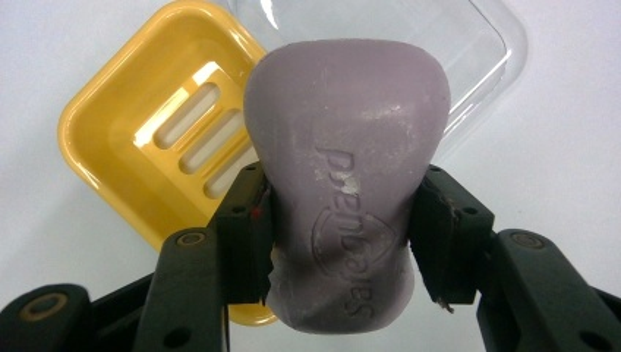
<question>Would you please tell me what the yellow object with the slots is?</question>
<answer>It is a plastic soap tray.</answer>
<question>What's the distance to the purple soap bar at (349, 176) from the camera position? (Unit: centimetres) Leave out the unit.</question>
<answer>7.5</answer>
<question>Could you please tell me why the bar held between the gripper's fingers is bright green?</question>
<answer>It's pale purple, not green.</answer>
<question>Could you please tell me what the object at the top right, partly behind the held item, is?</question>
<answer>It is a clear plastic container or lid.</answer>
